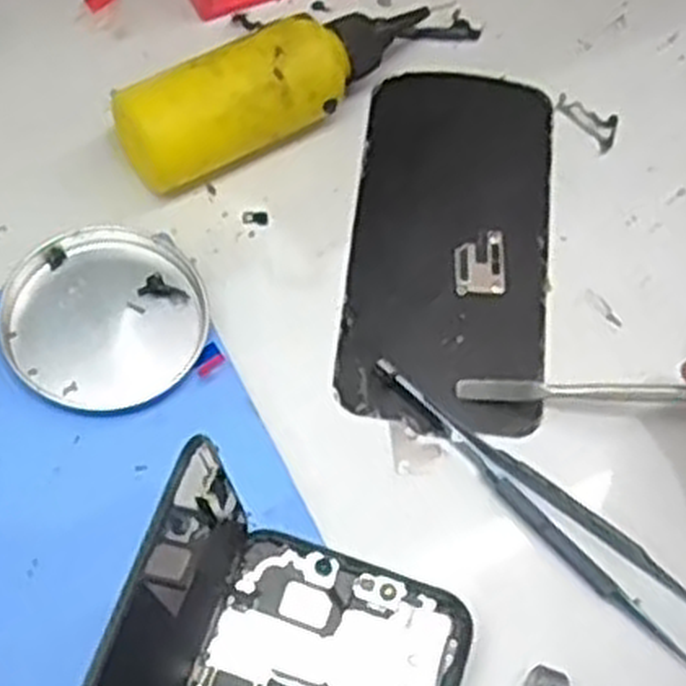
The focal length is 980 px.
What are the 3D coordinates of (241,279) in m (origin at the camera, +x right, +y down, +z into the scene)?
(-0.035, -0.022, 0.337)

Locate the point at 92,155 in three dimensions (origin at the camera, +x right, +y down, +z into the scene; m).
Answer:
(-0.091, -0.068, 0.358)

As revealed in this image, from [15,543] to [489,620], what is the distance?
14.2 centimetres

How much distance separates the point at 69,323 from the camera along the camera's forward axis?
312mm

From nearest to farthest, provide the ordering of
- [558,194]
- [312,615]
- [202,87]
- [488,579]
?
1. [312,615]
2. [488,579]
3. [202,87]
4. [558,194]

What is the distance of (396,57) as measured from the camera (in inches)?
15.45

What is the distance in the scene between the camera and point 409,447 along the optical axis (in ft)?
1.03

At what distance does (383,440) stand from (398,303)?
0.05m

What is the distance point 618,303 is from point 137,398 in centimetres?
16.7

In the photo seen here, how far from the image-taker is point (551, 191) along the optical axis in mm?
368

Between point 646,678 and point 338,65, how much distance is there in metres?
0.22

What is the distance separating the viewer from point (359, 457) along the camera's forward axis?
31.1 cm

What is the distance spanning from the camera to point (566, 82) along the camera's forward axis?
1.286ft

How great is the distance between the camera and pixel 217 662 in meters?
0.26

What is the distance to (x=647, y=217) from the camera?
1.200 ft

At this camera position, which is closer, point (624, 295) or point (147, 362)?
point (147, 362)

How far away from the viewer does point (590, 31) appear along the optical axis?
40.7 centimetres

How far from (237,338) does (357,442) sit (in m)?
0.05

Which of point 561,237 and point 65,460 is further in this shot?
point 561,237

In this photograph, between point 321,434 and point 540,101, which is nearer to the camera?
point 321,434

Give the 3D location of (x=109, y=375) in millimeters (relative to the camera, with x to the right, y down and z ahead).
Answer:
(-73, 10, 305)

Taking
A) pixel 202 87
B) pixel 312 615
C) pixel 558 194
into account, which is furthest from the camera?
pixel 558 194

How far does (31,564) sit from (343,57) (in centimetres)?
20.3
